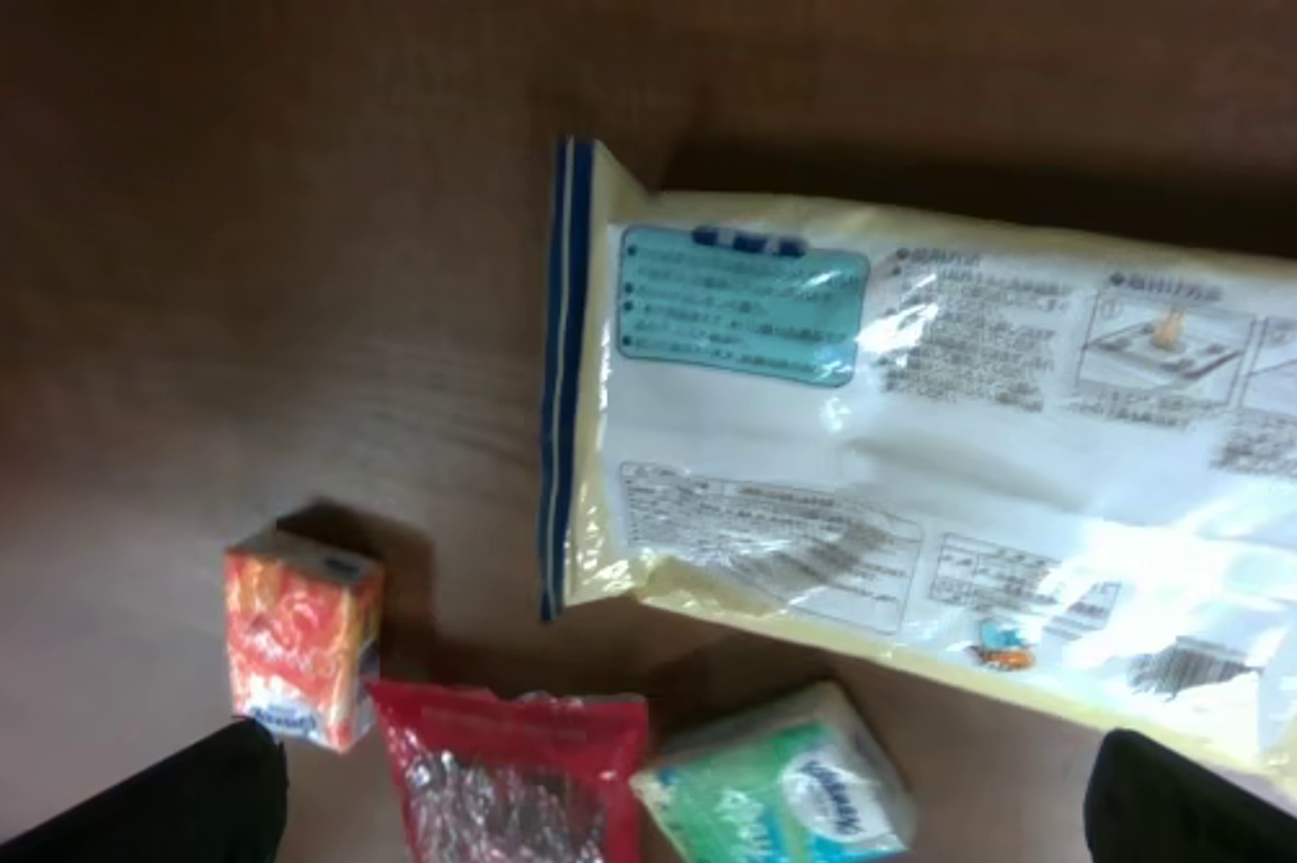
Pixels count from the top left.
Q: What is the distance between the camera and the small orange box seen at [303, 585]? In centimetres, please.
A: 29.2 cm.
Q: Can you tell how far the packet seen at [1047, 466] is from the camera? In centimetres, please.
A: The camera is 19.3 cm from the packet seen at [1047, 466].
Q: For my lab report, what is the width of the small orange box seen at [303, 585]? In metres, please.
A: 0.055 m or so.
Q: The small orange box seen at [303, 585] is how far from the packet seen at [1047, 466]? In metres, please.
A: 0.242 m or so.
